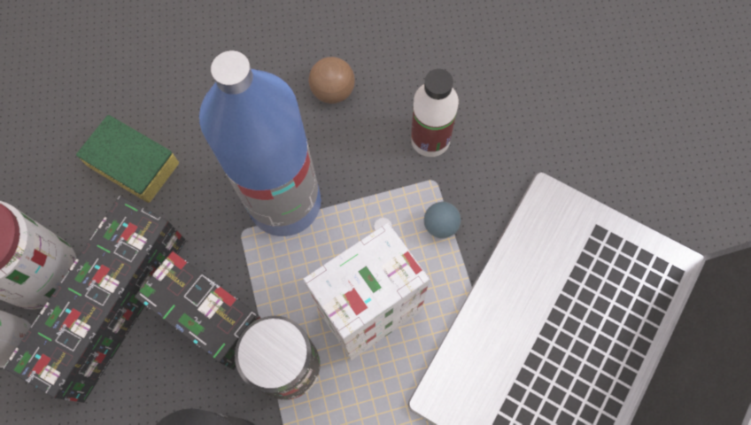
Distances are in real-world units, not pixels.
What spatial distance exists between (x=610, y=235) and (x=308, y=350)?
0.378 m

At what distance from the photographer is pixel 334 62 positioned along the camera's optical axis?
84.1cm

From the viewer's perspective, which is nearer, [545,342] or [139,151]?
[545,342]

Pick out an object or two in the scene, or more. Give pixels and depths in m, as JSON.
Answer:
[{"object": "sponge", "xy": [127, 158], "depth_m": 0.824}, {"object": "box", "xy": [197, 308], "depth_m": 0.725}]

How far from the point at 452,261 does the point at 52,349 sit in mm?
439

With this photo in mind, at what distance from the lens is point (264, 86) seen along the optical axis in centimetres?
58.0

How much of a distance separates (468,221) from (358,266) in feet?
0.742

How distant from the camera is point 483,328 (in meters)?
0.776

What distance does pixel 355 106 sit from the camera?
0.882 metres

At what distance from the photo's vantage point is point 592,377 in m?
0.757

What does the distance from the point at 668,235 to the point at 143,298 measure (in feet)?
1.961

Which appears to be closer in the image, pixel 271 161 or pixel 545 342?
pixel 271 161

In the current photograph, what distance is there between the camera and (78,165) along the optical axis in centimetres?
86.1

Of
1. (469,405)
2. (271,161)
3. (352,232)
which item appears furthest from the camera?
(352,232)

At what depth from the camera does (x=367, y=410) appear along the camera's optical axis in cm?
76.1

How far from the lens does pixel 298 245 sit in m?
0.822

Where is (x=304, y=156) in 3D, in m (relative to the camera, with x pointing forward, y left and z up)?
(0.680, 0.070, 0.055)

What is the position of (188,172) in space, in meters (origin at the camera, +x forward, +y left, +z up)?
(0.856, 0.230, 0.049)
